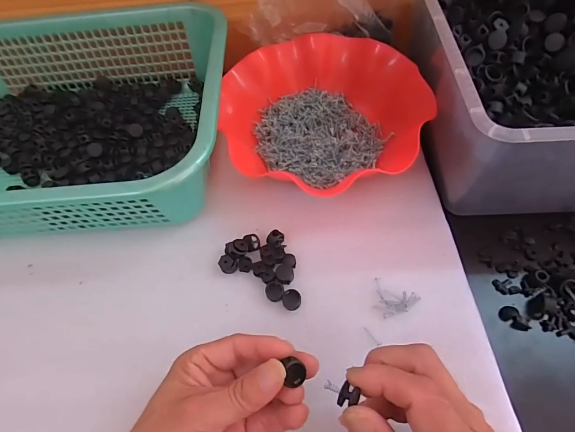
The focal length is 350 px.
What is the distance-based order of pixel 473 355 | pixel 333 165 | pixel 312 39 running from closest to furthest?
pixel 473 355
pixel 333 165
pixel 312 39

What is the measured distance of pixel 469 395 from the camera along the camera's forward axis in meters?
0.273

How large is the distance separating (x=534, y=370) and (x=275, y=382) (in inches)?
8.90

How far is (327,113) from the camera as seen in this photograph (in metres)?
0.426

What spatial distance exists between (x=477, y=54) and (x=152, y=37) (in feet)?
1.255

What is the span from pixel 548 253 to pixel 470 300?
4.02 inches

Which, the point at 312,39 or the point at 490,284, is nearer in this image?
the point at 490,284

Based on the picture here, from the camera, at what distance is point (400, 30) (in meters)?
0.450

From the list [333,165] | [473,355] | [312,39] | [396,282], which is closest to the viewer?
[473,355]

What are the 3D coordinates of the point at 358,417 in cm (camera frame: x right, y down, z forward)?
(3.8, 10.7, 18.7)

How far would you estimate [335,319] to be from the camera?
0.310 meters

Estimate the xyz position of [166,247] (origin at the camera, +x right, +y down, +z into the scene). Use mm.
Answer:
(-124, 32, 360)

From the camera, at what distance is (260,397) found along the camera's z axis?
0.211 meters

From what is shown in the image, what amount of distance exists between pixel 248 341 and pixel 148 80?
40.9 cm

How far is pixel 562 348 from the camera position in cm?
29.4

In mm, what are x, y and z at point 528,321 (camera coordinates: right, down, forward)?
(211, 92, 307)

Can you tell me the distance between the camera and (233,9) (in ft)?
1.426

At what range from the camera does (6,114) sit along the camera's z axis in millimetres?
469

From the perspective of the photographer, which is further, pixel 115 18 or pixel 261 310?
pixel 115 18

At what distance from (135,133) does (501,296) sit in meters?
0.424

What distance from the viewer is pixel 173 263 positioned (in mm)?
347

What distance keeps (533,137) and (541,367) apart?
19.1 cm

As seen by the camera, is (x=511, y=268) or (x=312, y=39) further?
(x=312, y=39)
